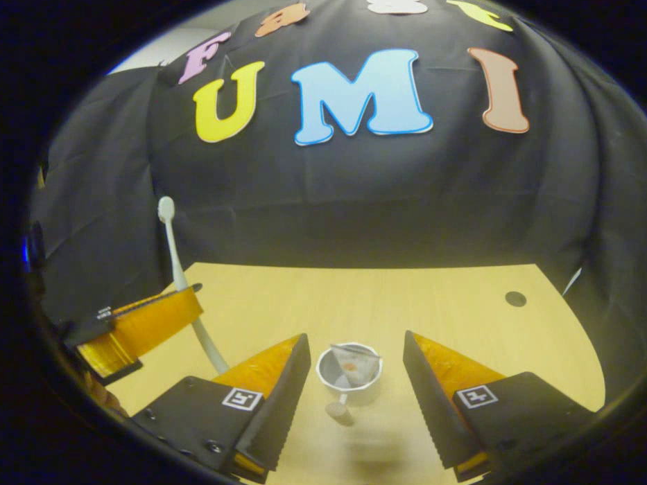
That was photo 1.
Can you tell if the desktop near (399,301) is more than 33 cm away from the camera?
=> yep
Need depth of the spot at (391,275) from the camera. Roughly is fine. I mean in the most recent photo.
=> around 53 cm
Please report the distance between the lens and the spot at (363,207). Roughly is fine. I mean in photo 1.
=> around 55 cm
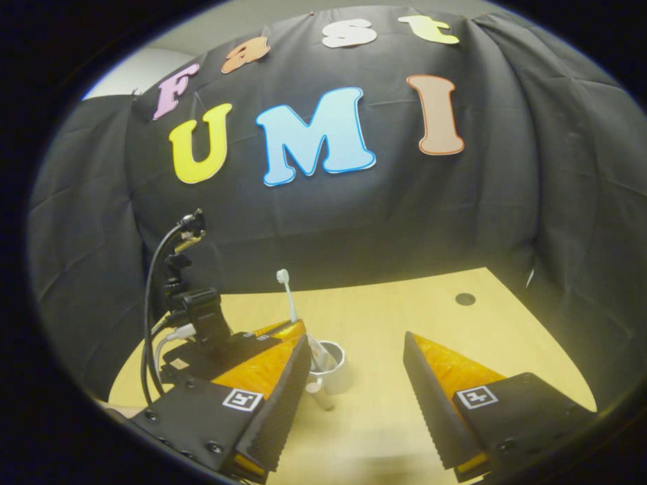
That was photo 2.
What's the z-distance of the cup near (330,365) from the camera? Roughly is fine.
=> around 28 cm
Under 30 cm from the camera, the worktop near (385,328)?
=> nope
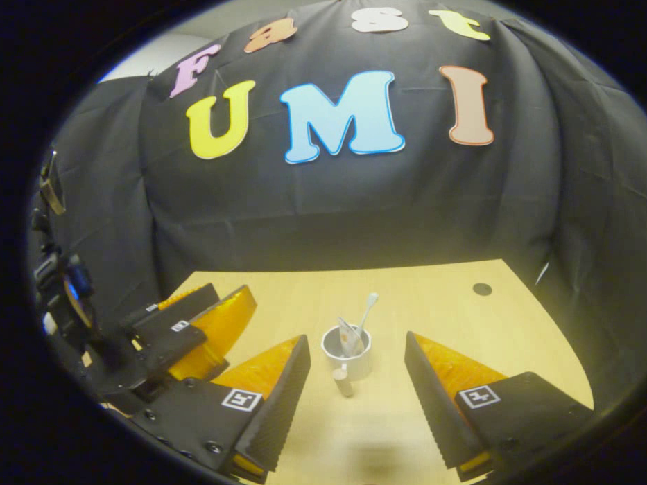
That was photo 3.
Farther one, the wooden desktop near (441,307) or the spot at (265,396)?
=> the wooden desktop near (441,307)
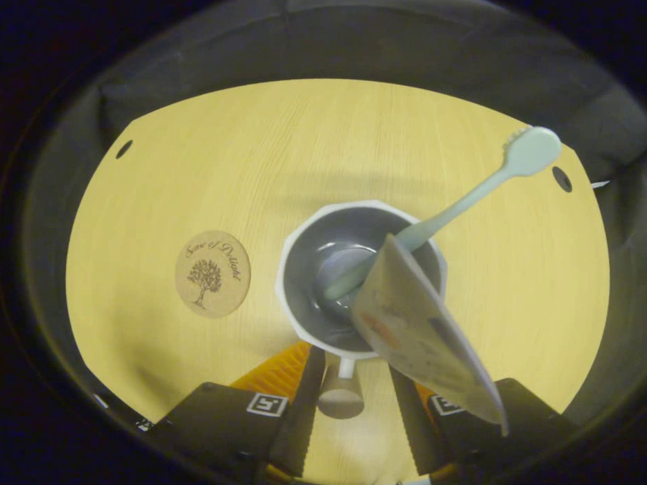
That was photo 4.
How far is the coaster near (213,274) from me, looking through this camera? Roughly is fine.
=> around 20 cm
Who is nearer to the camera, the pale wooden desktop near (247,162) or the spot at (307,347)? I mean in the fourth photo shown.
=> the spot at (307,347)
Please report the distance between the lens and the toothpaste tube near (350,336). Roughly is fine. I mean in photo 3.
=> around 27 cm
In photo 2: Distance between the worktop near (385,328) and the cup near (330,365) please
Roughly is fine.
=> around 22 cm
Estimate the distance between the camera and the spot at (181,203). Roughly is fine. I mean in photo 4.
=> around 23 cm
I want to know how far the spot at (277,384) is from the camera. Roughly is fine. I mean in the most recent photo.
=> around 8 cm
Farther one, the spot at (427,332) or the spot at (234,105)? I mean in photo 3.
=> the spot at (234,105)
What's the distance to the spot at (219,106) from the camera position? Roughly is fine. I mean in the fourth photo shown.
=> around 29 cm
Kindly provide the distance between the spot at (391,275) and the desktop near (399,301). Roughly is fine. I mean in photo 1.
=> around 11 cm
